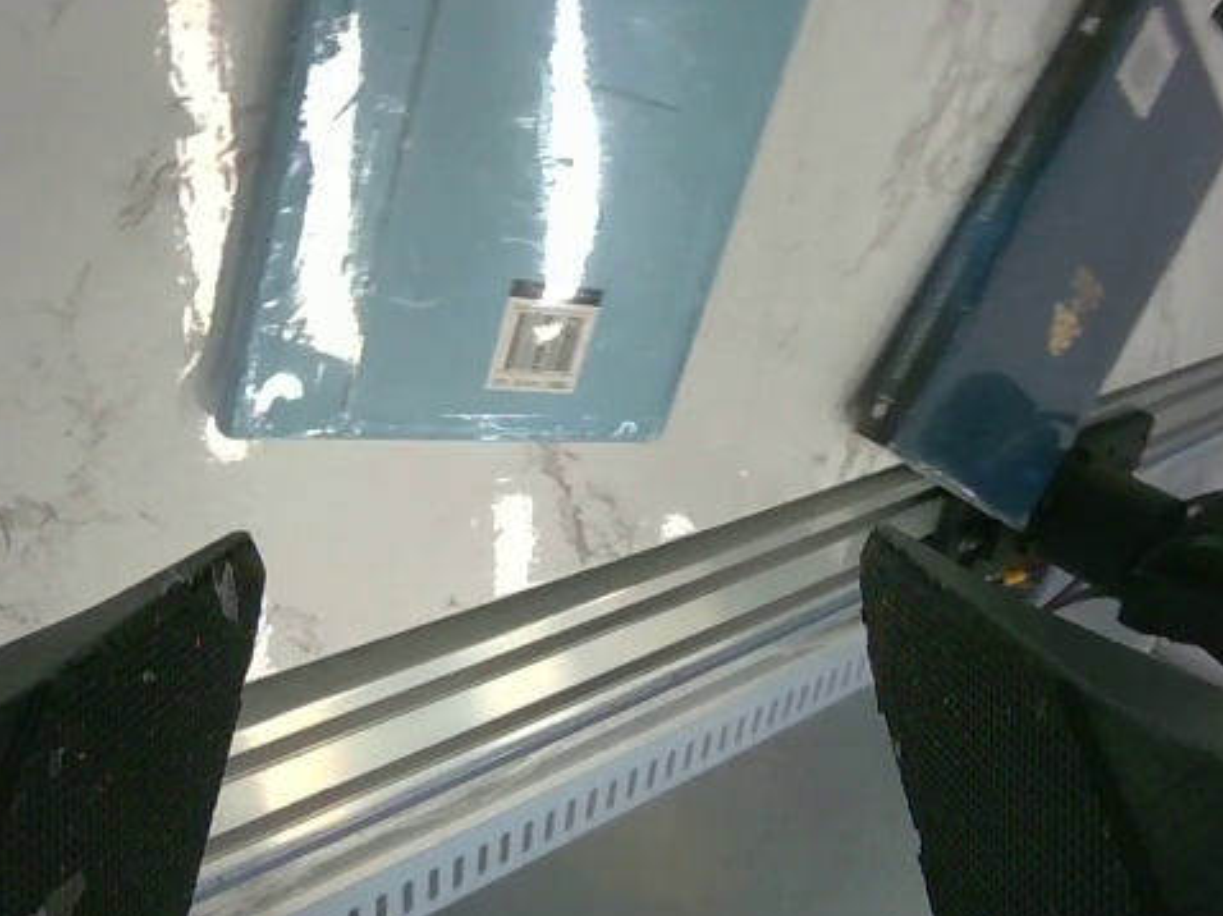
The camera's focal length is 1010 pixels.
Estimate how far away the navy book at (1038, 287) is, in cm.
41.8
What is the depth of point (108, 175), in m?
0.214
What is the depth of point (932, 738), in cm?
12.0
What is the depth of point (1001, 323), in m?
0.408
